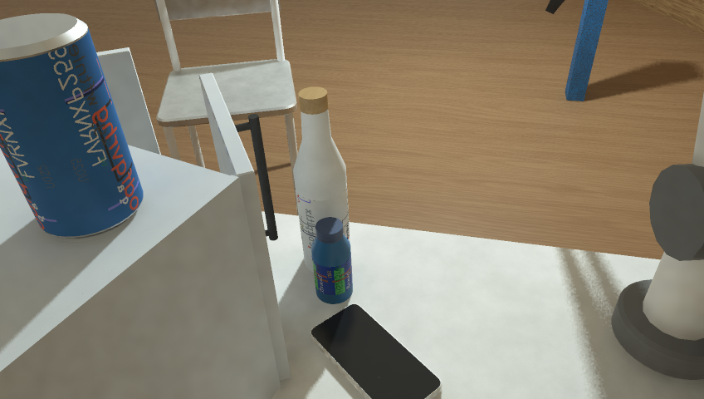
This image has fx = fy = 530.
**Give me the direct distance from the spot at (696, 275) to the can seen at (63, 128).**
Around 51.3 cm.

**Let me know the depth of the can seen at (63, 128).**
Around 28.7 cm.

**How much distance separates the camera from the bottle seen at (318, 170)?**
Around 56.8 cm.

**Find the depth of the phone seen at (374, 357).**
Around 54.3 cm.

